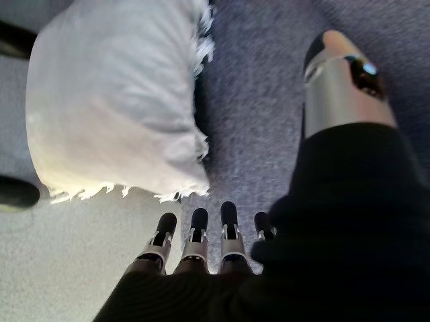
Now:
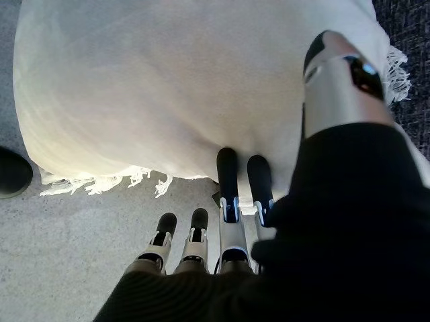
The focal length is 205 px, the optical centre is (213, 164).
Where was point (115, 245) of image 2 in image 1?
[102, 231]
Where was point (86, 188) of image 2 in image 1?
[79, 196]
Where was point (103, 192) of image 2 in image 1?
[91, 196]
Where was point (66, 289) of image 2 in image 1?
[74, 261]
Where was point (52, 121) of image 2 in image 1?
[62, 168]
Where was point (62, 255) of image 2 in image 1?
[68, 240]
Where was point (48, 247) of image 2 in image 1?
[59, 236]
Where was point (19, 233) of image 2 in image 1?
[39, 229]
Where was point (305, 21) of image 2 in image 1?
[154, 146]
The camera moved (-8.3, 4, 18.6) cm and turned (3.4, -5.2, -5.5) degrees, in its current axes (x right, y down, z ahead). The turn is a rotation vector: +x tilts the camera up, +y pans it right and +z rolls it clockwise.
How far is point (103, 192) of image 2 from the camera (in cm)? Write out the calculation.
Same point in image 1: (91, 196)
Lens distortion: small
Without the rotation = (91, 196) rotated by (-3.4, 5.2, 5.5) degrees = (111, 196)
Shift in x = 111 - 103 = 8 px, too small to triangulate
Depth by eye ≈ 32.2 cm
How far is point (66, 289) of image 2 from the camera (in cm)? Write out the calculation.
Same point in image 1: (74, 261)
Lens distortion: small
Without the rotation = (74, 261) rotated by (-3.4, 5.2, 5.5) degrees = (88, 258)
Shift in y = 258 - 289 = -31 px
Pixels from centre = 258 - 164 = 94 px
Depth = (focal length · move down - pixels from centre · move ahead) / shift = (205 · 4 - 94 · 18.6) / (-31) = (820 - 1748.4) / (-31) = -928.4 / (-31) = 29.9 cm
